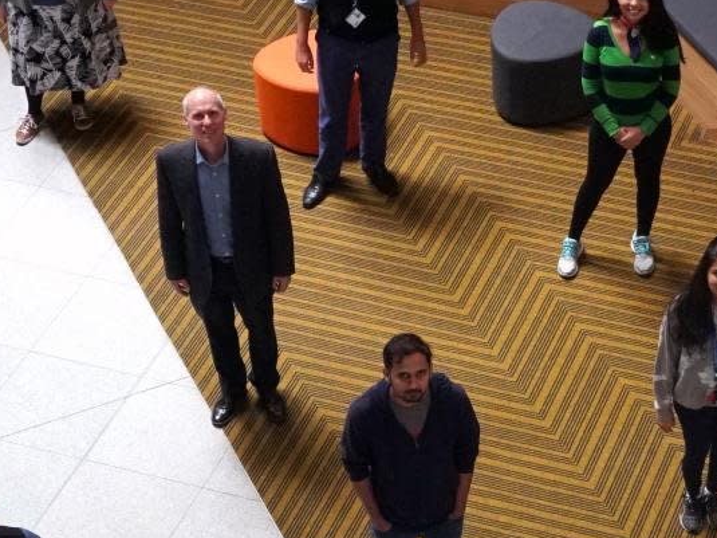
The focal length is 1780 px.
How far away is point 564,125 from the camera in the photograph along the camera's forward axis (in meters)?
8.82

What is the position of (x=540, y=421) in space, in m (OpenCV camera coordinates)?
(0.74, 0.62, 7.16)

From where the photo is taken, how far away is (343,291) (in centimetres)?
790

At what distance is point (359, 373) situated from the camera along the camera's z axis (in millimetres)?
7474

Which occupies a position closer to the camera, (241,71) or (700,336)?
(700,336)

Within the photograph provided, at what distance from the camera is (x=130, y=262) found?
26.8 feet

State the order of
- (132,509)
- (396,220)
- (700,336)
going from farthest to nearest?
(396,220) > (132,509) > (700,336)

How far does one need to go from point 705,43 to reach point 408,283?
6.29 feet

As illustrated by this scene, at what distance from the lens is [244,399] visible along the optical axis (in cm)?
733

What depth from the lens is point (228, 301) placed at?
6917mm

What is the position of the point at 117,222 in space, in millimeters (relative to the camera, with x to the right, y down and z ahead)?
(-1098, -210, 8400)

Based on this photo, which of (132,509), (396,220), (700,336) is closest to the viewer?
(700,336)

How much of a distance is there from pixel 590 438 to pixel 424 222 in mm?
1619

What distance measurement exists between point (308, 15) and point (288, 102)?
2.28ft

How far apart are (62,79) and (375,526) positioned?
3.89 meters

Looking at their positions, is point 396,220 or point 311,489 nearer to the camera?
point 311,489

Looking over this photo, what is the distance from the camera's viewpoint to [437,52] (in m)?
9.39

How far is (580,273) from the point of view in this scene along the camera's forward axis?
26.0ft

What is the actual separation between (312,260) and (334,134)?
61 cm

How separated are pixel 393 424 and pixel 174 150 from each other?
1631 millimetres

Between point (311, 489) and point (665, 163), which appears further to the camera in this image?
point (665, 163)

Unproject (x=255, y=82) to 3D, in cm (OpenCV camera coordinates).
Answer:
(-50, -92, 906)

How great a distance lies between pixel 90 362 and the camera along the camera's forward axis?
7631mm
